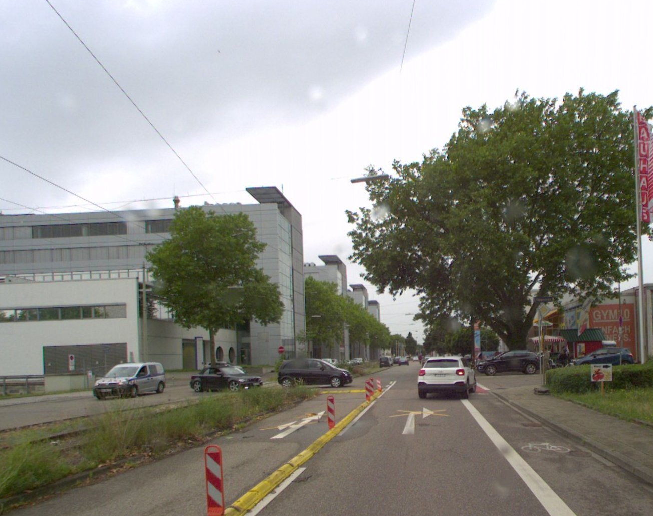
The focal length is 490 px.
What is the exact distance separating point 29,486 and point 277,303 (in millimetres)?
49401

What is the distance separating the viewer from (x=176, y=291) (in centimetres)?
5026

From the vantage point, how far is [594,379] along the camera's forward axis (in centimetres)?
1286

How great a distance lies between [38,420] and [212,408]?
25.6 feet

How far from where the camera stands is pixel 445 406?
1409 centimetres

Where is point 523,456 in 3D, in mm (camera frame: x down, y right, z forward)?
(2969, 3048, 6744)

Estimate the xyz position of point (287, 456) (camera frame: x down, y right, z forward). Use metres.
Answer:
(3.18, -0.63, 7.71)

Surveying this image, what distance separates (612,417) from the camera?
9.29m

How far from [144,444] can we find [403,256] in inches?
1108

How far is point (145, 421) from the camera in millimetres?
9028

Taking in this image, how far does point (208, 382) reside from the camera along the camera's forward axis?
26.4m

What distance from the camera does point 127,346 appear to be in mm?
52159

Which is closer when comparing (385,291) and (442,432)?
(442,432)

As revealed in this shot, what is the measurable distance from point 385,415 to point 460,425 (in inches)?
106

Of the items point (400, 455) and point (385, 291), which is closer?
point (400, 455)

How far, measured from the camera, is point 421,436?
29.6ft

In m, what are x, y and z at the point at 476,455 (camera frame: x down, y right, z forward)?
(2.98, 2.33, 6.91)

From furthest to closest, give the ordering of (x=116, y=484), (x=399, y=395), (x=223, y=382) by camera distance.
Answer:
1. (x=223, y=382)
2. (x=399, y=395)
3. (x=116, y=484)

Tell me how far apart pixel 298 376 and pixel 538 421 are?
1699 centimetres

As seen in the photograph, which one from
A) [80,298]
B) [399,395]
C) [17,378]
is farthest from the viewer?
[80,298]

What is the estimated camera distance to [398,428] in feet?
32.8

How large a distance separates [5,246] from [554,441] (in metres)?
93.8

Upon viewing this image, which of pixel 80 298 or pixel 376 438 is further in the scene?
pixel 80 298
